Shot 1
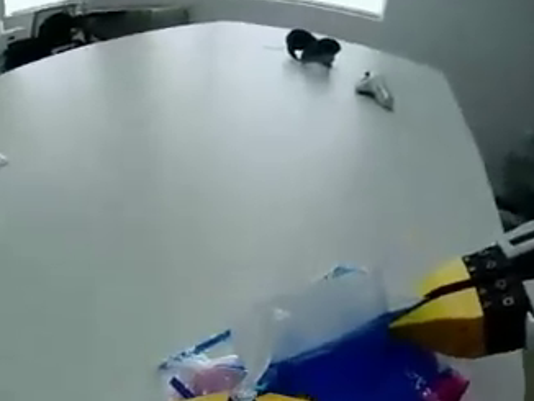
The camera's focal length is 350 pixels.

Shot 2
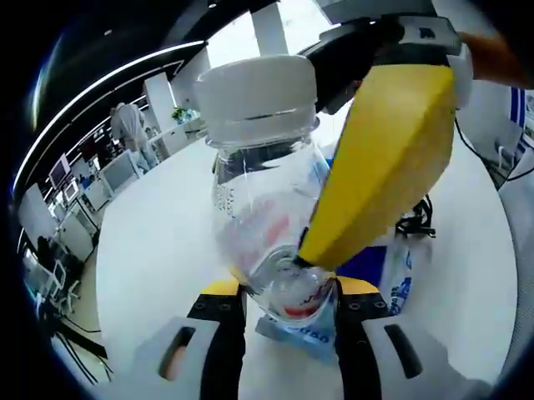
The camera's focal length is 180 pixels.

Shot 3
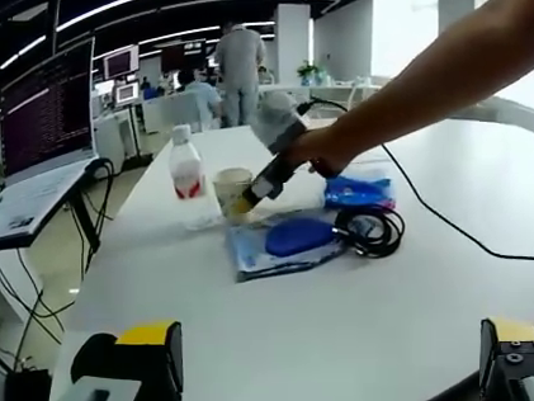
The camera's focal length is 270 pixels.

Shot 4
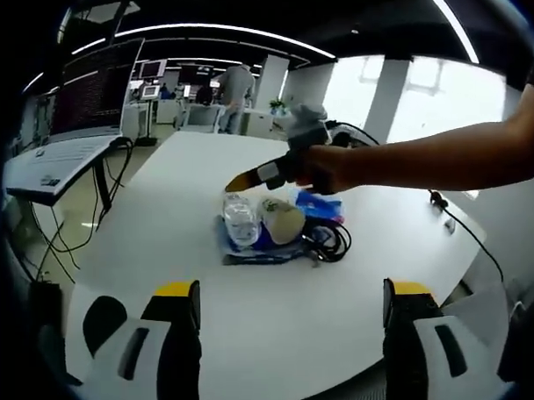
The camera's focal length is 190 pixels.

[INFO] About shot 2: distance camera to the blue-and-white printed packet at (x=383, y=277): 15 centimetres.
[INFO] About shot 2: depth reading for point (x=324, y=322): 13 centimetres.
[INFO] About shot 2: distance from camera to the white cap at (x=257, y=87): 4 centimetres.
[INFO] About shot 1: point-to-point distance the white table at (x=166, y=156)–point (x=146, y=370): 25 centimetres.
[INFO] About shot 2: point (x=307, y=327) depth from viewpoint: 13 centimetres.
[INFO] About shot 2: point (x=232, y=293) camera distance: 9 centimetres.
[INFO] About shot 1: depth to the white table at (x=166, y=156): 37 centimetres.
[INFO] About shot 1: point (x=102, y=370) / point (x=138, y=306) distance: 5 centimetres.
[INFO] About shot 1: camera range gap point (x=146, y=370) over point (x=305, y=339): 3 centimetres.
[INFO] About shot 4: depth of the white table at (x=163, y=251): 27 centimetres.
